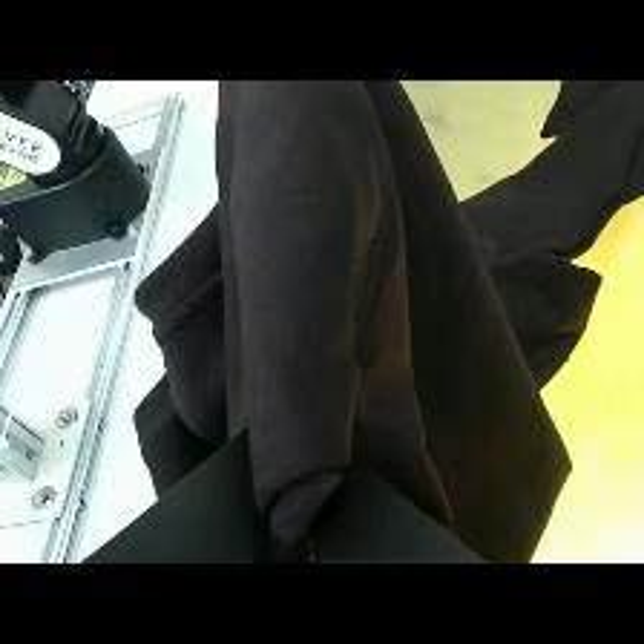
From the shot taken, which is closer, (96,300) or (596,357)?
(596,357)

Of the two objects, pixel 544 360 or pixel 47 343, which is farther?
pixel 47 343

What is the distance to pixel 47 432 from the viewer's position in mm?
573

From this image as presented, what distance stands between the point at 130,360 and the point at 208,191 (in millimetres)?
231

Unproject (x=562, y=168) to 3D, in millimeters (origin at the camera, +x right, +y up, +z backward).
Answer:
(220, 148, -516)

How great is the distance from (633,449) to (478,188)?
10.46 inches

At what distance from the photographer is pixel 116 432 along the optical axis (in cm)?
54.3

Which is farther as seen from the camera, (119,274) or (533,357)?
(119,274)

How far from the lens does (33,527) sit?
0.513 meters

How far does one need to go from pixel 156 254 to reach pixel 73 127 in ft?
0.472

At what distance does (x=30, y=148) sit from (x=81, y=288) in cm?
14.7

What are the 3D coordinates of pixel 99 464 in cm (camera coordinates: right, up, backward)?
(-14.4, -8.6, -52.7)

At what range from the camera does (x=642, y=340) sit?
41.0 cm

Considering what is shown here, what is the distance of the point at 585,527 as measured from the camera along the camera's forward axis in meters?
0.355

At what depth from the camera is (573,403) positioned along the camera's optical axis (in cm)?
40.2

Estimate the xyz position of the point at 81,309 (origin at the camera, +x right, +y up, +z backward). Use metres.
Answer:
(-0.202, 0.049, -0.674)

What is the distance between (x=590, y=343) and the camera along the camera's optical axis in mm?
423

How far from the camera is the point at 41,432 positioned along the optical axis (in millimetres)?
577

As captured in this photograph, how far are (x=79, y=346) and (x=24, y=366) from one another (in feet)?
0.207

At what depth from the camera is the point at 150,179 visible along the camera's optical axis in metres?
0.761

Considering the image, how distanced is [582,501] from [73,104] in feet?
1.857
